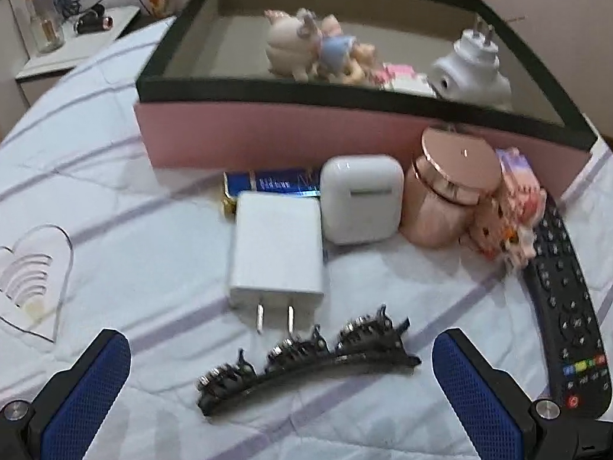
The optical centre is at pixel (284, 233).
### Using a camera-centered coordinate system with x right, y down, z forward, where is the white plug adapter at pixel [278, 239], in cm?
(0.0, 0.5, 16.0)

